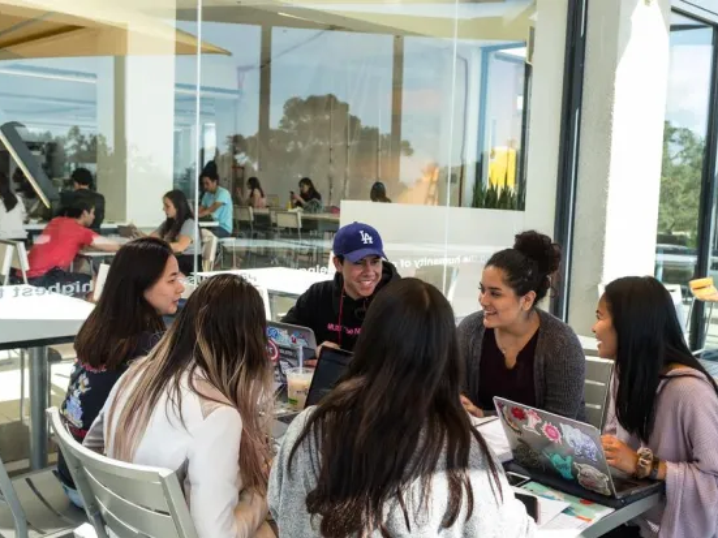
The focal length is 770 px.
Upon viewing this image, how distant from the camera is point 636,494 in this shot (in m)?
1.89

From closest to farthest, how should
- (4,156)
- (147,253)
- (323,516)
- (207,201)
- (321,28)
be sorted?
1. (323,516)
2. (147,253)
3. (4,156)
4. (207,201)
5. (321,28)

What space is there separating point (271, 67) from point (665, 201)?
333 centimetres

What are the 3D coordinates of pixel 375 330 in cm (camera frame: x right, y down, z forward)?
(3, 11, 140)

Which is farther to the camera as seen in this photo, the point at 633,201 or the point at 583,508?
the point at 633,201

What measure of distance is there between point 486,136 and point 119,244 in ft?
11.0

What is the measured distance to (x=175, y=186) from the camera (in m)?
4.93

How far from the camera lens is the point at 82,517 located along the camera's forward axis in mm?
2271

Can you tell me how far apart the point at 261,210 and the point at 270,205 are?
0.11 metres

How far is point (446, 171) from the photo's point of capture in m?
6.54

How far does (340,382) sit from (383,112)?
17.0 ft

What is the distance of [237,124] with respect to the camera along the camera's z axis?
5.38 m

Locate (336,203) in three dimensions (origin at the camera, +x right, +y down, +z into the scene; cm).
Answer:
(-17, -51, 606)

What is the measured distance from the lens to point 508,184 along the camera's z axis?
651 cm

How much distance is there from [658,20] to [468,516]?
5328 millimetres

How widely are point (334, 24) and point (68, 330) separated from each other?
3405mm

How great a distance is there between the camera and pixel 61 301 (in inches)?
165

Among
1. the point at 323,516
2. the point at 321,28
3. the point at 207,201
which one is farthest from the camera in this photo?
the point at 321,28

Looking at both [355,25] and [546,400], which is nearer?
[546,400]

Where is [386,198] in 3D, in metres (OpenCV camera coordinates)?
(0.23, -0.59, 6.42)

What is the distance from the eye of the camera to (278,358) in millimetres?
2695

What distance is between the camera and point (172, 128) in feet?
16.1

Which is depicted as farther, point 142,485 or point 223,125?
point 223,125
